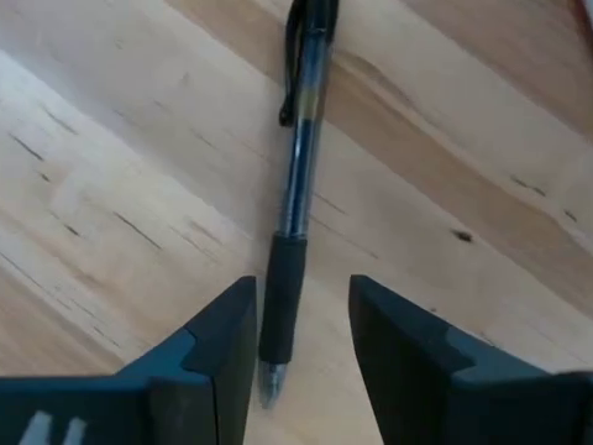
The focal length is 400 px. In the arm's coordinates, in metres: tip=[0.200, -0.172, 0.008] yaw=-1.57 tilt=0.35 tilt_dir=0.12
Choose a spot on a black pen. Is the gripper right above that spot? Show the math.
Black pen: pixel (288, 272)
Spot straight below the gripper: (304, 281)
Error right in the picture ≈ -0.005 m
Error up in the picture ≈ 0.002 m
Picture right, in the arm's axes = (cos(yaw), sin(yaw)) = (cos(-1.57), sin(-1.57)) = (0.001, -1.000)
Picture up, in the arm's axes = (-sin(yaw), cos(yaw)) = (1.000, 0.001)
Move = error right · picture right + error up · picture up = -0.005 · (0.001, -1.000) + 0.002 · (1.000, 0.001) = (0.002, 0.005) m
Target = tip + move = (0.200, -0.172) + (0.002, 0.005) = (0.202, -0.167) m
Distance to move = √(0.002² + 0.005²) = 0.005 m
Lined up (within 0.02 m)? 0.005 < 0.02, so yes
